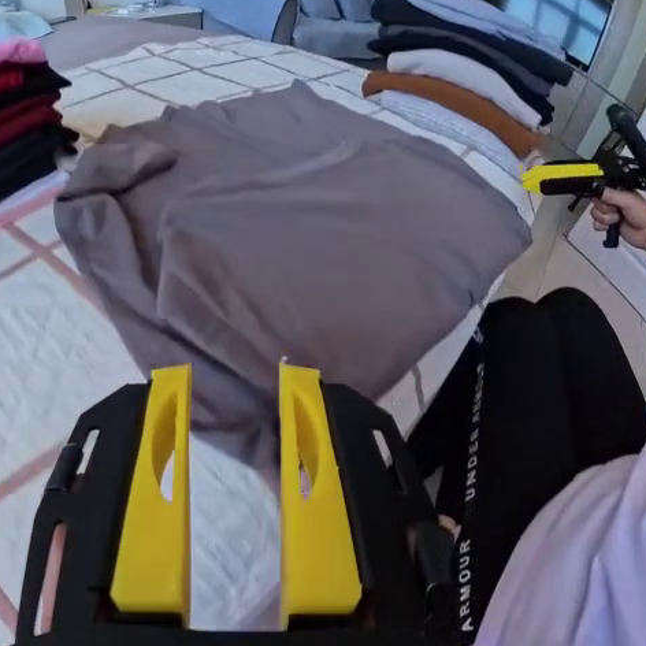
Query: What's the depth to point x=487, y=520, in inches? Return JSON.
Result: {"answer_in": 14.1}
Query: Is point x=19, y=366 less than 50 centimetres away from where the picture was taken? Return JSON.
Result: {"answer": true}
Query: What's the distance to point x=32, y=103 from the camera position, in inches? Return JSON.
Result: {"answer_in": 11.5}
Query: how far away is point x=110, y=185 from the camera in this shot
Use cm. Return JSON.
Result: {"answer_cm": 37.5}
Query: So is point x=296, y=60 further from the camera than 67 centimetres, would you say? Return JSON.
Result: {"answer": true}
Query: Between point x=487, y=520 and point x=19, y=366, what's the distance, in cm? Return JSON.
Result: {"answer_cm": 46.7}
